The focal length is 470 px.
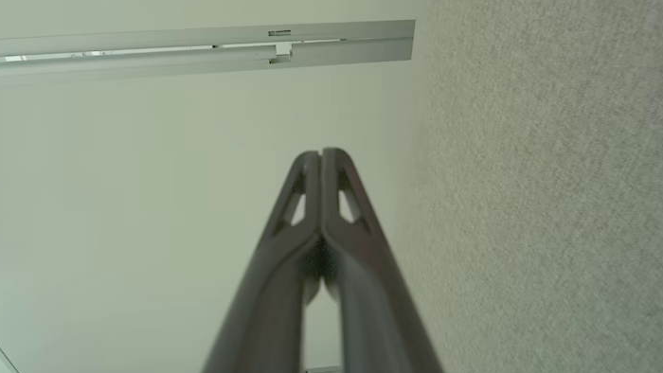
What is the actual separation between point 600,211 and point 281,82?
641 millimetres

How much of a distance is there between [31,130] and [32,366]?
2.475 feet

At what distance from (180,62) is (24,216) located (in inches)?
18.32

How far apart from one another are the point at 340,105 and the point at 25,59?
51.4 centimetres

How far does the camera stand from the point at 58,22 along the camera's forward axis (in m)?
0.66

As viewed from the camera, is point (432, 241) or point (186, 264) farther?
point (186, 264)

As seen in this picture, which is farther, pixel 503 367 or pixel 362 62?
pixel 362 62

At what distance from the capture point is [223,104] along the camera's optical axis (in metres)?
0.78

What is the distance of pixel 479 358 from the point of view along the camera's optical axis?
0.32 meters

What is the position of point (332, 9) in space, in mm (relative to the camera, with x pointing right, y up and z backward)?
(3, 273, -697)

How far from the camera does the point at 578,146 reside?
191 millimetres

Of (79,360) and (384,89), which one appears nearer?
(384,89)

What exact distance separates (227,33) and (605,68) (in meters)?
0.63

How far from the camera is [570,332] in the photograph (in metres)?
0.21

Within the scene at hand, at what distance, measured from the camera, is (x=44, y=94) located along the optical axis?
2.362 ft

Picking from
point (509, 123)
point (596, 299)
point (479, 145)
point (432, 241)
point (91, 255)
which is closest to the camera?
point (596, 299)

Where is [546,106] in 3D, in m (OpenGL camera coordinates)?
(0.094, 0.035, -0.207)

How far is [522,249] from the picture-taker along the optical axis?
24.5 cm

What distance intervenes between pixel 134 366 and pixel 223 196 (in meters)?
0.64

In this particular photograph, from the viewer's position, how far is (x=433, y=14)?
34.3 cm

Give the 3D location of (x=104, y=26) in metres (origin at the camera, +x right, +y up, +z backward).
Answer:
(-0.348, 0.245, -0.672)

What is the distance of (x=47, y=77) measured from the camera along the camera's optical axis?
69.4cm

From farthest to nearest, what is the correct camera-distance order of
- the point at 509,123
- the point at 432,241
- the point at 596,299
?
the point at 432,241
the point at 509,123
the point at 596,299
